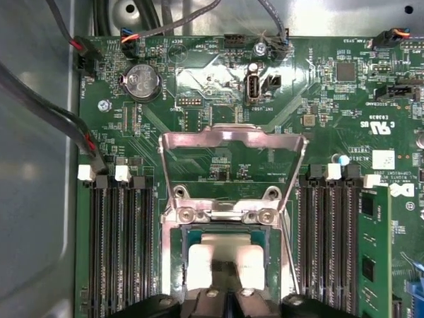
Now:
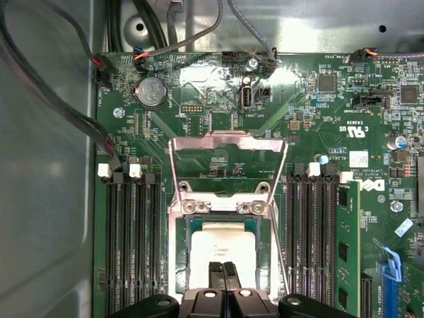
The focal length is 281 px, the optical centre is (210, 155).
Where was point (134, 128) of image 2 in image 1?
[122, 124]
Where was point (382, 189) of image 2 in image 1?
[411, 194]
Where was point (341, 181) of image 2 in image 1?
[366, 185]
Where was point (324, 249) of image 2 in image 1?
[343, 264]
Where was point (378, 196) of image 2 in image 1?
[406, 202]
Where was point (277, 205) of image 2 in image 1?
[288, 214]
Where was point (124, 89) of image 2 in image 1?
[111, 78]
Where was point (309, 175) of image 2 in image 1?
[328, 179]
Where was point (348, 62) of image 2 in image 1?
[371, 47]
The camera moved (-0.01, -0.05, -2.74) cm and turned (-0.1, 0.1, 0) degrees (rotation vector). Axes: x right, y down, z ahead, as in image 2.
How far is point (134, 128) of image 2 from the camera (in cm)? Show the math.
Same point in image 1: (122, 124)
Lens distortion: small
Corrected for the turn = (122, 124) rotated by (0.1, -0.1, 0) degrees = (121, 123)
Disparity in x = 121 - 134 = -13 px
Pixels from centre = 121 - 210 = -89 px
Depth = (focal length × move right - pixels from centre × move ahead) / disparity = (281 × (-0.01) - (-89) × (-2.74)) / (-13) = (-2.81 - 243.86) / (-13) = -246.67 / (-13) = 19.0 cm
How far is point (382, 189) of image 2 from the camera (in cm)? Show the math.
Same point in image 1: (411, 194)
Lens distortion: small
Corrected for the turn = (411, 194) rotated by (0.1, -0.1, 0) degrees = (410, 193)
Disparity in x = 410 - 382 = 28 px
Pixels from centre = 410 - 210 = 200 px
Depth = (focal length × move right - pixels from centre × move ahead) / disparity = (281 × (-0.01) - 200 × (-2.74)) / 28 = (-2.81 - (-548)) / 28 = 545.19 / 28 = 19.5 cm
